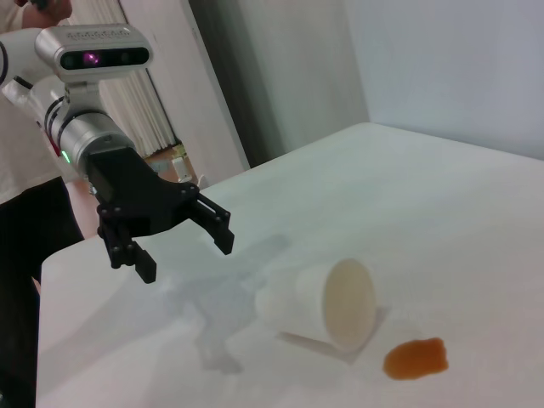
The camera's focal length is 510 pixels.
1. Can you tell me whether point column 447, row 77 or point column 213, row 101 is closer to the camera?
point column 447, row 77
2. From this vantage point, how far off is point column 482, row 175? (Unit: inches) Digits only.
23.9
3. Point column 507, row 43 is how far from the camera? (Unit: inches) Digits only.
22.9
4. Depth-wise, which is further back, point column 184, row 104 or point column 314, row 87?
point column 184, row 104
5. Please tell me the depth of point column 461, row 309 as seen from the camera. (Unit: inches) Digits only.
16.3
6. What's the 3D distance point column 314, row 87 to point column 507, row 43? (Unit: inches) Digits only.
33.3
